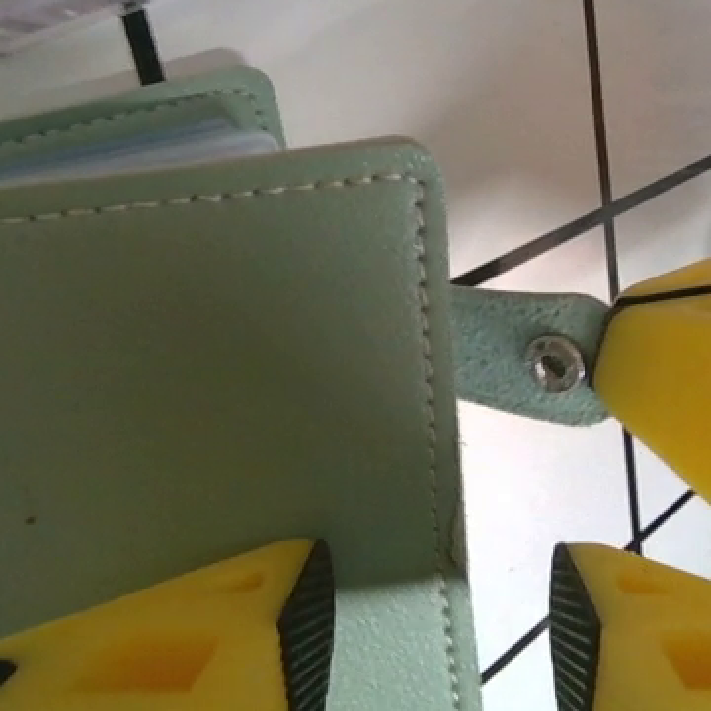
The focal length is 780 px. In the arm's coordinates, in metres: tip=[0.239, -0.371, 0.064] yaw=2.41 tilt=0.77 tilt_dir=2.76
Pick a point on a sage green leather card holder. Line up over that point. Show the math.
Sage green leather card holder: at (85, 388)
Going straight down, the gripper lands at: (442, 577)
Gap right in the image ≈ -0.033 m
Gap up in the image ≈ 0.026 m
Image right, in the arm's axes = (cos(yaw), sin(yaw)) = (cos(2.41), sin(2.41)) = (-0.744, 0.668)
Image up, in the arm's axes = (-sin(yaw), cos(yaw)) = (-0.668, -0.744)
Move = gap right × image right + gap up × image up = -0.033 × (-0.744, 0.668) + 0.026 × (-0.668, -0.744) = (0.007, -0.041) m
Goal = tip + move = (0.239, -0.371) + (0.007, -0.041) = (0.246, -0.412) m
Length of the move = √(0.007² + (-0.041)²) = 0.042 m
Already lined up (within 0.02 m)? 0.042 ≥ 0.02, so no
